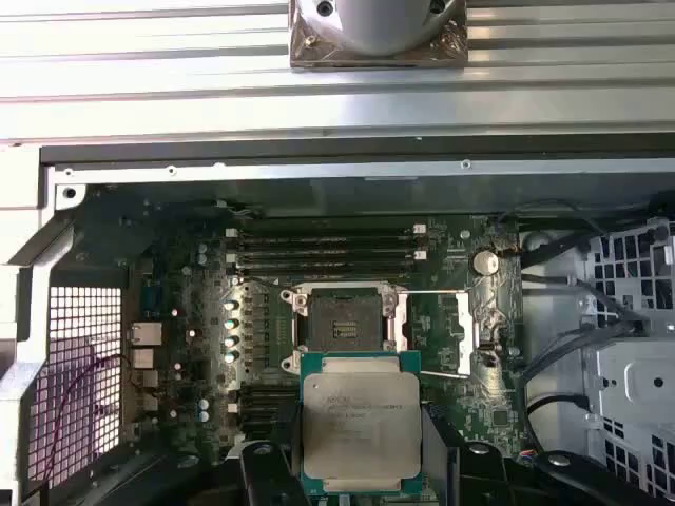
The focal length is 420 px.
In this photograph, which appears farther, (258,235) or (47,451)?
(258,235)

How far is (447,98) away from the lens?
36.5 cm

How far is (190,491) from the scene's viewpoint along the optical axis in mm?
98

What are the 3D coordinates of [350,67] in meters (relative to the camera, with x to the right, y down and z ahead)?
(0.014, -0.169, 0.370)

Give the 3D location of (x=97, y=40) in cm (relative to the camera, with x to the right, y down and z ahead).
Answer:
(-21.5, -19.7, 37.4)

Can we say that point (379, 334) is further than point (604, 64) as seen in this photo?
No

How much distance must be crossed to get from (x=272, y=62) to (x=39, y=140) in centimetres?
21.8

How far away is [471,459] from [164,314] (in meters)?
0.288

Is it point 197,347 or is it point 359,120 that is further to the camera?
point 359,120

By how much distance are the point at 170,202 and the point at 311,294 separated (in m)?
0.127

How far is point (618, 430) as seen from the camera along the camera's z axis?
1.033 ft

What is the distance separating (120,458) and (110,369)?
63mm

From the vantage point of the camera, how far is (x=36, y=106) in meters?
0.370

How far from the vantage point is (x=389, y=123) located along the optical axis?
363mm

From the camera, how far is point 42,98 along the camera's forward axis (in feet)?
1.216

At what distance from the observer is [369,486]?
15.4cm

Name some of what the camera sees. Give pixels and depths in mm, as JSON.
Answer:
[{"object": "cpu cover", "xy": [438, 332], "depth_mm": 335}]

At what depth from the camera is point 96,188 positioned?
21.5 centimetres
